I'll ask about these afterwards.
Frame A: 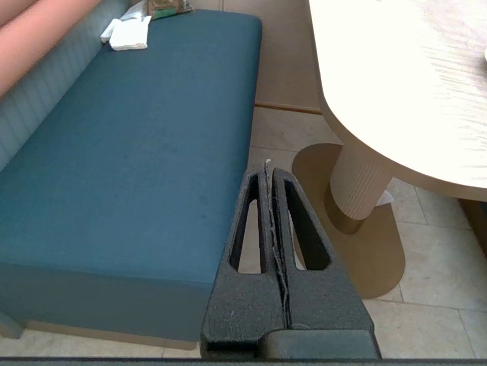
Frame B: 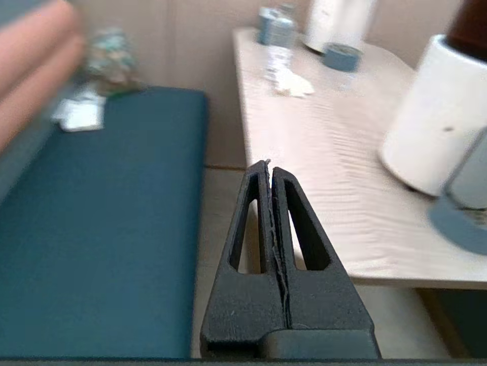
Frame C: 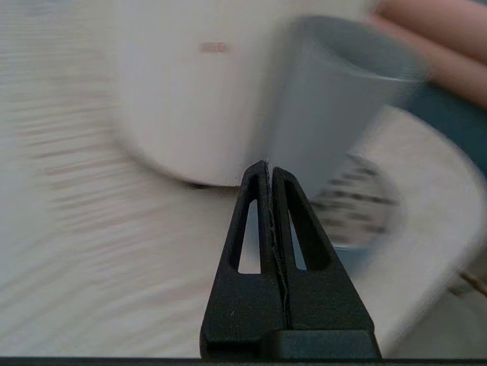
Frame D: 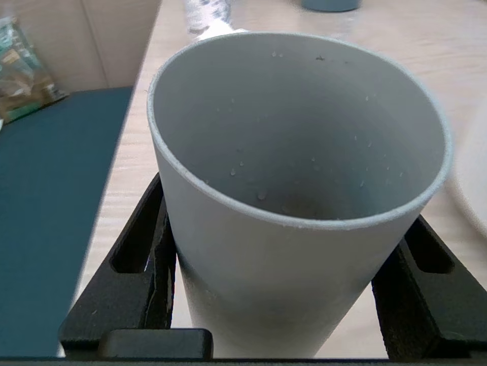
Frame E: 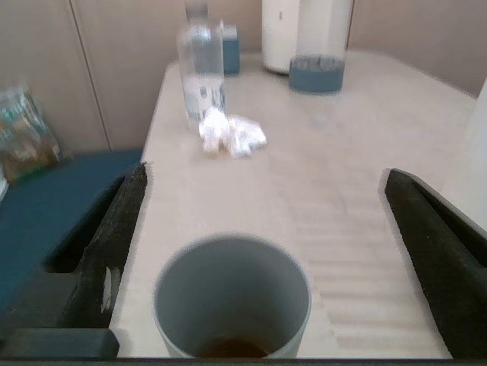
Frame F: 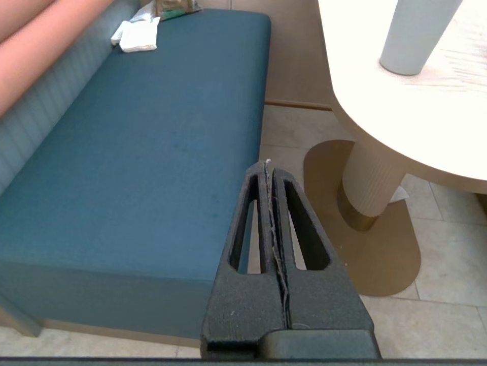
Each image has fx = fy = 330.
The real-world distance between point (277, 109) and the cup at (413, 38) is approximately 1264 mm.
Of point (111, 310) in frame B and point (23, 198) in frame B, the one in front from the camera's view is point (111, 310) in frame B.
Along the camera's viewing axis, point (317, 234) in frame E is 334 mm out.
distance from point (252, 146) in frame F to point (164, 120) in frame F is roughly 221 mm
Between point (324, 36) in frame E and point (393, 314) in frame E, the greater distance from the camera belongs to point (324, 36) in frame E.
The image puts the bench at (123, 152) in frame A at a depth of 695 mm.
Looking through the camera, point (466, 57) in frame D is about 443 mm away.
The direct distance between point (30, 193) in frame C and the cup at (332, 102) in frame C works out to 237 mm.
